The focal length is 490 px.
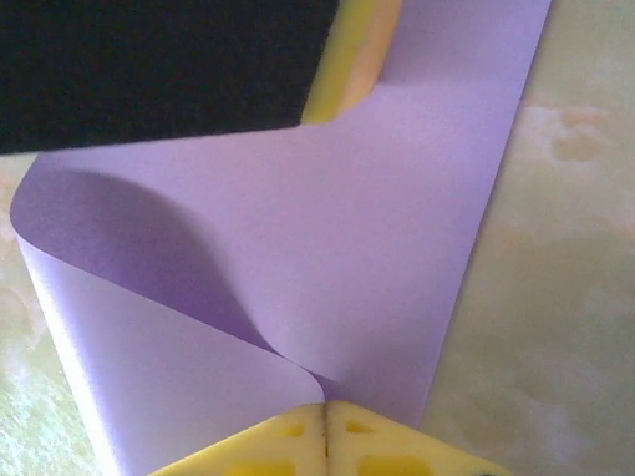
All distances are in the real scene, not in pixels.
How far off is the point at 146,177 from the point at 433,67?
0.067 metres

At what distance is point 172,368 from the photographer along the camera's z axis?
4.25 inches

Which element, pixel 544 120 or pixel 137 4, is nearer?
pixel 137 4

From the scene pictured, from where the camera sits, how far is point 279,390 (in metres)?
0.099

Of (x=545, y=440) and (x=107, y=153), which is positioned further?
(x=107, y=153)

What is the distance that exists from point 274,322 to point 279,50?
0.205 ft

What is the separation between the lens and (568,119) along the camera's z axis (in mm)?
82

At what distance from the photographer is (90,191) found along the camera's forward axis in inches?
4.56

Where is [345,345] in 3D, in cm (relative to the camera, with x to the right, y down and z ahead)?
(0.5, 2.1, 9.5)

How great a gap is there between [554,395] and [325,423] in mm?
40

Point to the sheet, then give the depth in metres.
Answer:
(325, 261), 0.096 metres

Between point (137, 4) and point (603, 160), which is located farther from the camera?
point (603, 160)

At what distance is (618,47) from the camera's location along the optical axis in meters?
0.080

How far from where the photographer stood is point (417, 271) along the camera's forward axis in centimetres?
9.1

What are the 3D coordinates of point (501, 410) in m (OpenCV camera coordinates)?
(0.033, 0.031, 0.086)

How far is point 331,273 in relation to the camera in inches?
3.77

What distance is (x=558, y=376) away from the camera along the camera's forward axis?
0.272 feet

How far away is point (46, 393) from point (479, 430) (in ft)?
0.339
